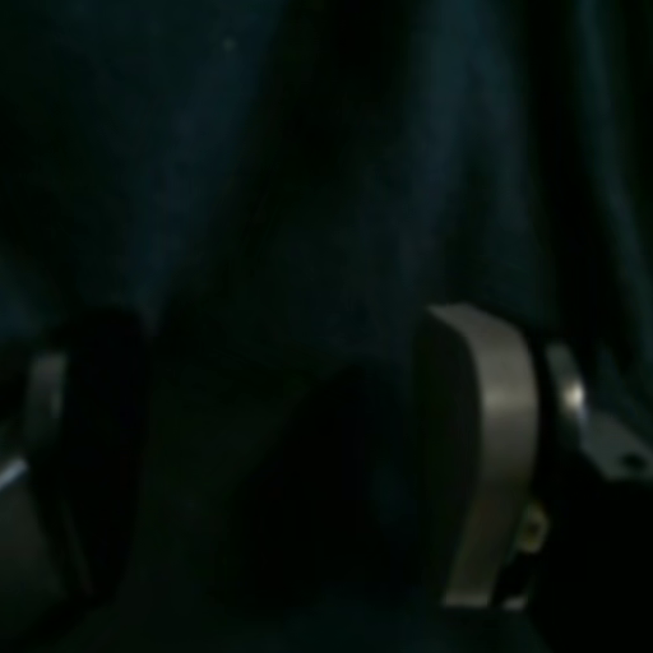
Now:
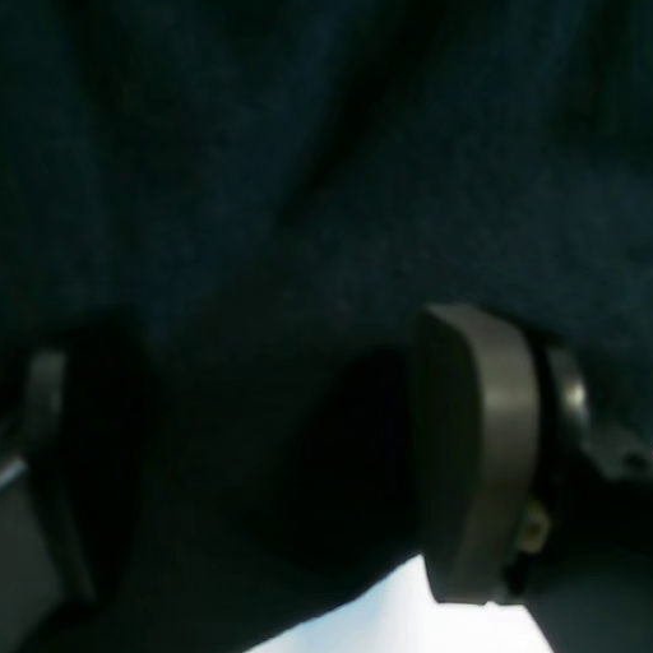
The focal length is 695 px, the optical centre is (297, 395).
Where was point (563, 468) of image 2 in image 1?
on the gripper
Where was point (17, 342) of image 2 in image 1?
on the gripper
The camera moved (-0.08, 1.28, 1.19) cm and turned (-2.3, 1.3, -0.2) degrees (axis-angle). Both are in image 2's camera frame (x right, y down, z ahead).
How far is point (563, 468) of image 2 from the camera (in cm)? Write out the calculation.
Match in image 1: it moves with the camera, so can't triangulate
Estimated depth ≈ 7.9 cm
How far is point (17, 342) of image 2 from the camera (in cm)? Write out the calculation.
Match in image 1: it moves with the camera, so can't triangulate
Estimated depth ≈ 10.1 cm
